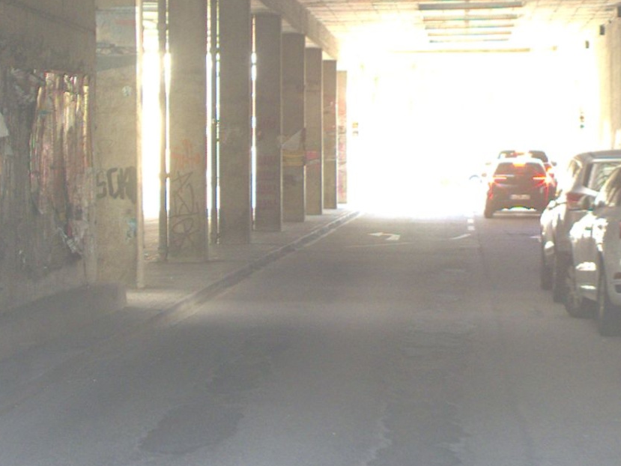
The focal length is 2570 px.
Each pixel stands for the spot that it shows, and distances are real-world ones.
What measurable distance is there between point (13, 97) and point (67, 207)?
8.50 feet

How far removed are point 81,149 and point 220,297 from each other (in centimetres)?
573

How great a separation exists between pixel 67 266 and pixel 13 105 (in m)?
2.71

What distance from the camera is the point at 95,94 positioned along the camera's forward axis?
23.0 m

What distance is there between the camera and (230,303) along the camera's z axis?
27.2 meters

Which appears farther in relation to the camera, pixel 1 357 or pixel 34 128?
pixel 34 128

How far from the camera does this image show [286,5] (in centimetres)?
4630

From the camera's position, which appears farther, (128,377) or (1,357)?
(128,377)

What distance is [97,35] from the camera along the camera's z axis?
76.0 feet

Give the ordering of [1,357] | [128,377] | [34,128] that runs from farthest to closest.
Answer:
[34,128] → [128,377] → [1,357]

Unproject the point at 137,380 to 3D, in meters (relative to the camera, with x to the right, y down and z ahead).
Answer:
(-1.21, 1.02, 17.85)

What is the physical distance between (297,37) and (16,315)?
3024 cm

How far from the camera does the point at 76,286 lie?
858 inches

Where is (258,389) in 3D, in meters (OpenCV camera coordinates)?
(-0.36, 1.05, 17.43)

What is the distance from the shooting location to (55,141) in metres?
20.7

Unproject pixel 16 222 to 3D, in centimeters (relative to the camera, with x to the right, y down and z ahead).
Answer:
(-216, -8, 1887)

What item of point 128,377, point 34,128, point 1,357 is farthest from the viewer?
point 34,128

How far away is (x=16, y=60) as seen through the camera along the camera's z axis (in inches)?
743

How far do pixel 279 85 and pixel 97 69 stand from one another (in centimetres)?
2574

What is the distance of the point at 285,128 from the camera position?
48.9m

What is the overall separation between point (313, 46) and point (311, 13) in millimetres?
4893

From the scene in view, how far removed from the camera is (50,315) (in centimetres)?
1924
